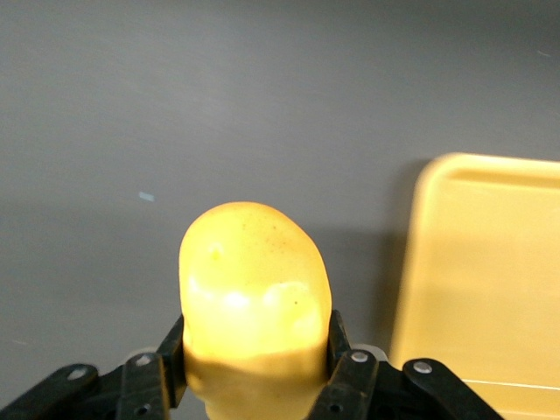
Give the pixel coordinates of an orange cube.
no orange cube visible

